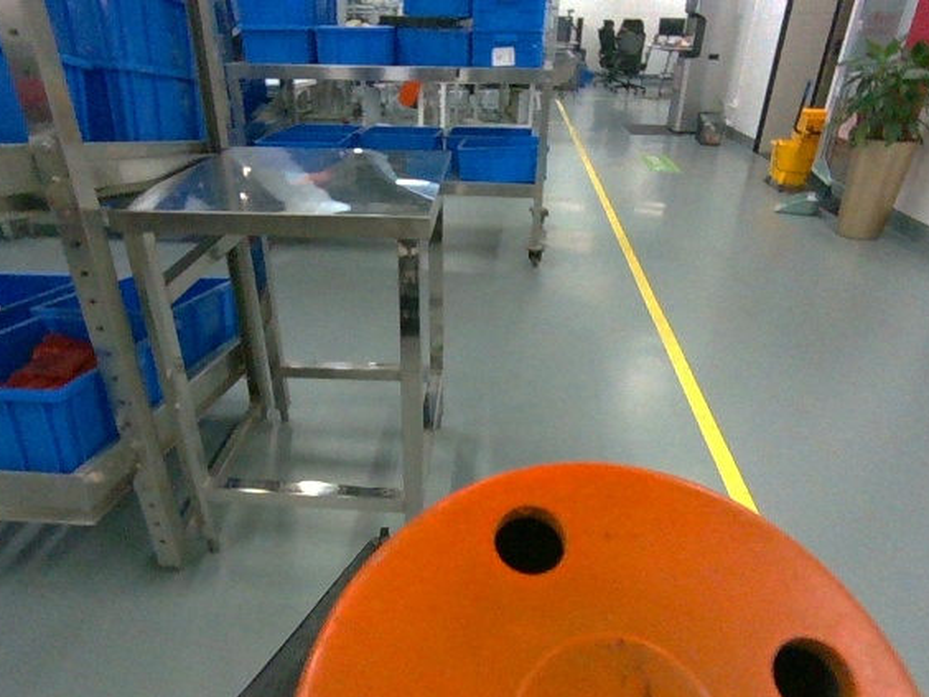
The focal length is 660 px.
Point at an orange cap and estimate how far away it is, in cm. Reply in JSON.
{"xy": [618, 645], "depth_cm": 7.2}
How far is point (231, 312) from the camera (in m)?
2.007
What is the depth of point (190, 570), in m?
1.507
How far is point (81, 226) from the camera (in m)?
1.065
